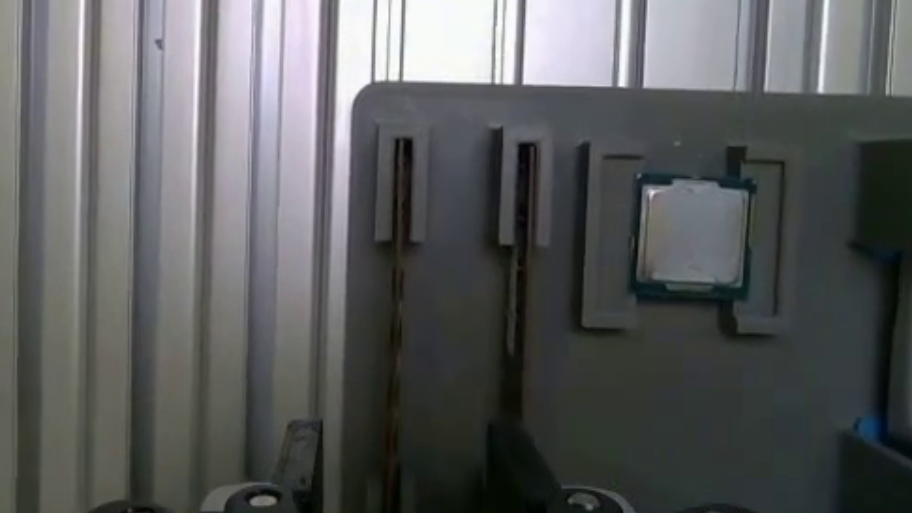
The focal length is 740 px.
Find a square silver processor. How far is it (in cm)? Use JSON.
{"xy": [693, 233], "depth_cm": 22.3}
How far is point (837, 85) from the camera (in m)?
0.237
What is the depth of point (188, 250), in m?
0.250
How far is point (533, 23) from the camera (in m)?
0.241
